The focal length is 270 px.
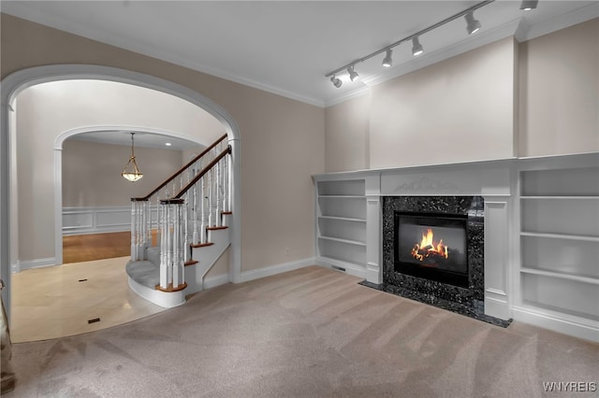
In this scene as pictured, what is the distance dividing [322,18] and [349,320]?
3012 mm

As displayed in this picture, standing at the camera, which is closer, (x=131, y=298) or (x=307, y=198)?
(x=131, y=298)

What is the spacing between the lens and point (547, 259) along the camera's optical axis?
8.70 feet

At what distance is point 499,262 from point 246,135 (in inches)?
137

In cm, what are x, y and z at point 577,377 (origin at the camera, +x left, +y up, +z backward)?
(-195, -126, -187)

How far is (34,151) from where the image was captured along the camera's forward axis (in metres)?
4.71

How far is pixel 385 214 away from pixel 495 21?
7.97ft

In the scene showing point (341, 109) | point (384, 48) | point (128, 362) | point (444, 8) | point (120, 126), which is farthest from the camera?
point (120, 126)

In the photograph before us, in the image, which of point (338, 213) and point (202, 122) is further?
point (202, 122)

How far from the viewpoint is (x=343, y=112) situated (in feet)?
15.0

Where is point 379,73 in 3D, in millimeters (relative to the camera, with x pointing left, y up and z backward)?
(-1130, 1777, -3766)

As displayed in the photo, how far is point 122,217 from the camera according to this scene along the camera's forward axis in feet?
28.8

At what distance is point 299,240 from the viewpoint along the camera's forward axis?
4613 mm

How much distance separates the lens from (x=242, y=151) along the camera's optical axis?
392 cm

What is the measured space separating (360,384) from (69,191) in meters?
9.47

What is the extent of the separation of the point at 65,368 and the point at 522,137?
4.57m

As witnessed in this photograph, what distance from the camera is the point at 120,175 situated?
28.2 ft

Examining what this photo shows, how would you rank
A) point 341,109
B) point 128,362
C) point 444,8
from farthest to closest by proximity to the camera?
point 341,109, point 444,8, point 128,362

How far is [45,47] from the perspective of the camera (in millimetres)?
2541

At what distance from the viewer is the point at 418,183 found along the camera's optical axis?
3.42 metres

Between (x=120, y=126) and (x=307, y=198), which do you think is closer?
(x=307, y=198)

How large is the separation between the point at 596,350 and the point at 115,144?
10.8 metres

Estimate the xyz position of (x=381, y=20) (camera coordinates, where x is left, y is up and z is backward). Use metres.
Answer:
(-0.81, 1.76, -2.62)
